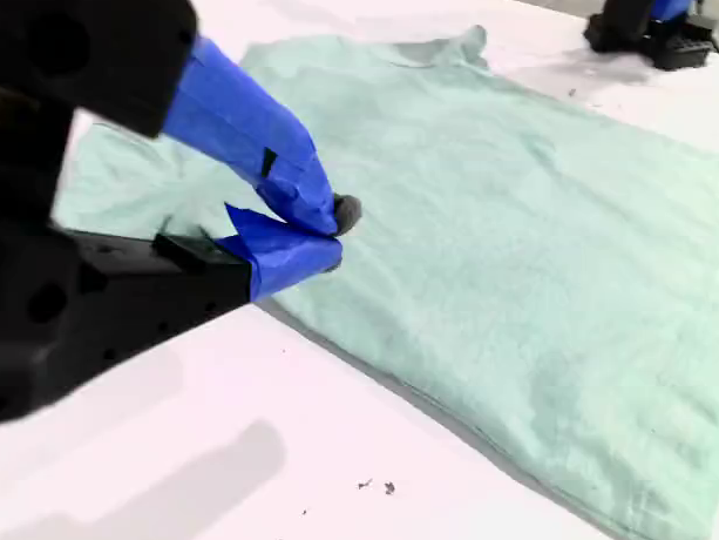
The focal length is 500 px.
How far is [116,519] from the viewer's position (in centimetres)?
12.3

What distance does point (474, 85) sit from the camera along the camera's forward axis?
11.62 inches

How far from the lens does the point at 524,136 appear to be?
259 millimetres

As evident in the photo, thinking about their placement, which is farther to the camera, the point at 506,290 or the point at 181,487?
the point at 506,290

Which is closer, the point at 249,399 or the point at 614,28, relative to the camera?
the point at 249,399

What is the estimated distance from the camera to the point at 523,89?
296 mm

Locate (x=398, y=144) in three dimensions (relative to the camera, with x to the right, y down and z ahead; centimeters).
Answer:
(1.9, -6.8, 24.8)

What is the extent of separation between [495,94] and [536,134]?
0.153 ft

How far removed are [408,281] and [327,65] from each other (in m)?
0.183

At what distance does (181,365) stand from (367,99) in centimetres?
19.1

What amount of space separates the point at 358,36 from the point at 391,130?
0.119m

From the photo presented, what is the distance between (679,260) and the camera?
201 mm

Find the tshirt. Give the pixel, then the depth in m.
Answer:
(508, 228), 0.208 m

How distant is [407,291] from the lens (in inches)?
7.06

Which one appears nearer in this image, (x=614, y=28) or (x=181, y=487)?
(x=181, y=487)

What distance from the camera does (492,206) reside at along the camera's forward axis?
0.219m

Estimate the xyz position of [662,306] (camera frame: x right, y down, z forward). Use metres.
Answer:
(0.111, 0.015, 0.183)

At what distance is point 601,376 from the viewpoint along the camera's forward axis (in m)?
0.159
